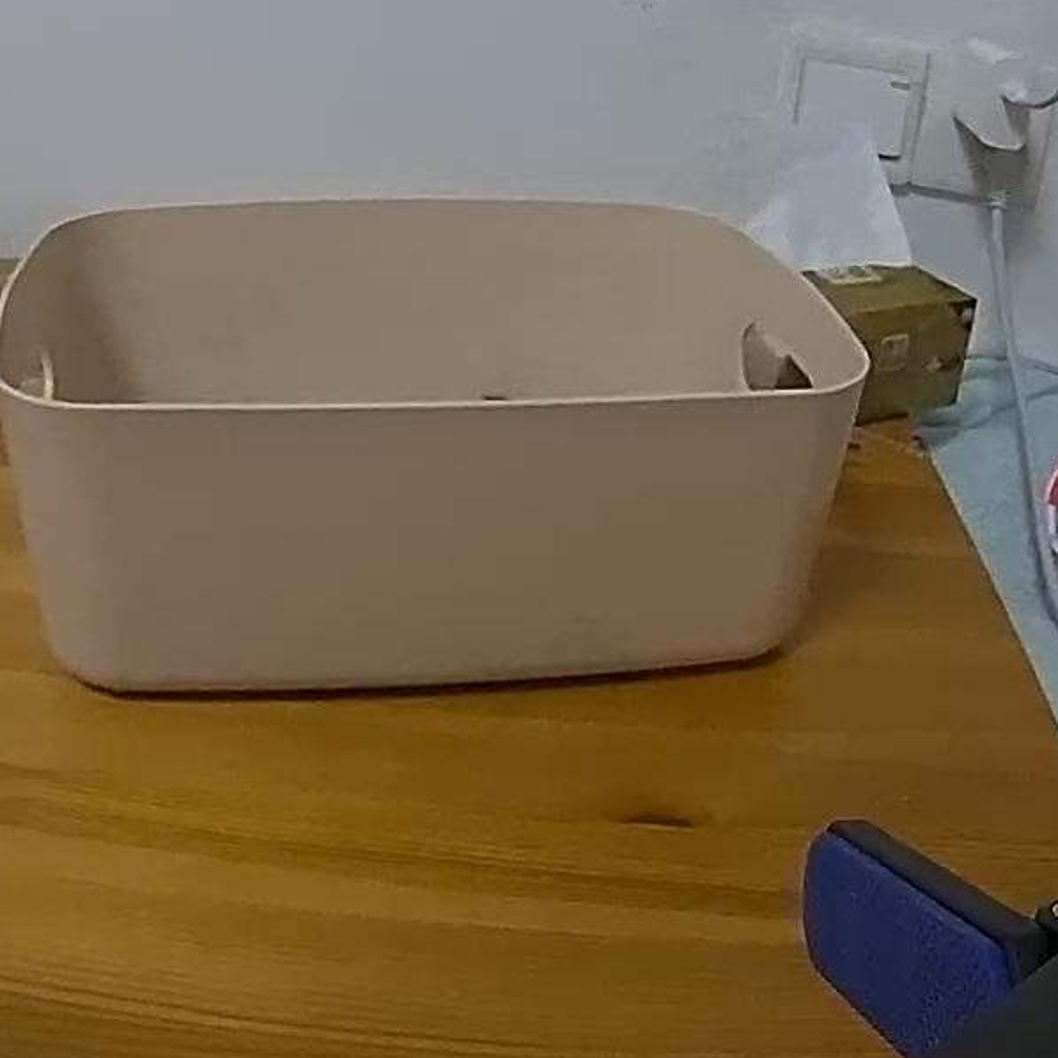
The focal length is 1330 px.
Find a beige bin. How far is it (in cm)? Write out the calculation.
Position in the image: (326, 442)
Edges: (11, 452), (849, 431)
Size in pixels = √((849 - 11)² + (452 - 431)²) = 838 px
Physical size ≈ 26.3 cm
Distance from the camera = focal length × physical size / size in pixels = 1330 × 26.3 / 838 = 41.7 cm
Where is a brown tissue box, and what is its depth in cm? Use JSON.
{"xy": [908, 314], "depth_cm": 62.3}
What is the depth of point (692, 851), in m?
0.391
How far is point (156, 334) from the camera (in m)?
0.564
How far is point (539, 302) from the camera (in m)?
0.578
